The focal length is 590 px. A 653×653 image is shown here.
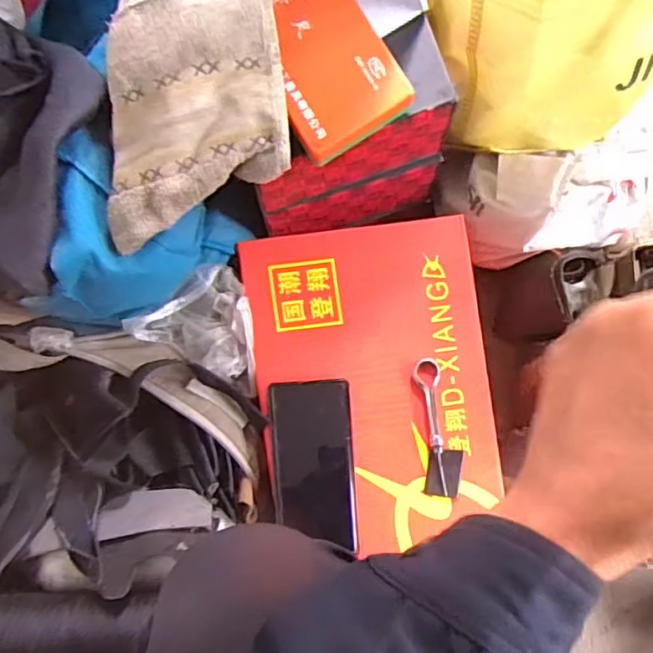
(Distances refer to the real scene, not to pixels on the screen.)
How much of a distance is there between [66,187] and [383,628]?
40.1 cm

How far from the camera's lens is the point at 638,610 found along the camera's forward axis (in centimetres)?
59.9

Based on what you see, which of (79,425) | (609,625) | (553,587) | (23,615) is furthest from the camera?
(609,625)

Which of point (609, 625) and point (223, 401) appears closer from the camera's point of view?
point (223, 401)

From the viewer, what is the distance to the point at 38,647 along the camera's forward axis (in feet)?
1.407

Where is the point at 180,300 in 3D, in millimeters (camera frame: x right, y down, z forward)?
(-126, -14, 548)

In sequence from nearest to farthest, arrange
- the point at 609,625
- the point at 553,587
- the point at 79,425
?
1. the point at 553,587
2. the point at 79,425
3. the point at 609,625

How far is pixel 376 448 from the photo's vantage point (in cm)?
52.6

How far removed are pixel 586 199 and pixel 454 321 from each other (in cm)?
17.4

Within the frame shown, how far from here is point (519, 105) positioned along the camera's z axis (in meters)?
0.528

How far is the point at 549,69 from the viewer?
1.640ft

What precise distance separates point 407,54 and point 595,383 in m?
0.359

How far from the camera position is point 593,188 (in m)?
0.587

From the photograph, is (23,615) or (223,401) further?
(223,401)

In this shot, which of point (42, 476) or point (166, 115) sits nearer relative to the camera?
point (166, 115)

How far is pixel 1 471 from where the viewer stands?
1.799 feet

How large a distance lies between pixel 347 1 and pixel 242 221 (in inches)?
7.41

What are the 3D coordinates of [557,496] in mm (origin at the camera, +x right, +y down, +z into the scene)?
(83, 62, 196)

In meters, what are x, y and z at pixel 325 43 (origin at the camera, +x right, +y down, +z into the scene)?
(0.003, -0.188, 0.470)

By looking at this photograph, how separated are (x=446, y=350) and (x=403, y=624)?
382 millimetres

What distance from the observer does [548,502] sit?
19.7 centimetres

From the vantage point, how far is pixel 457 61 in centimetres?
54.3

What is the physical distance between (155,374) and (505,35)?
1.284ft
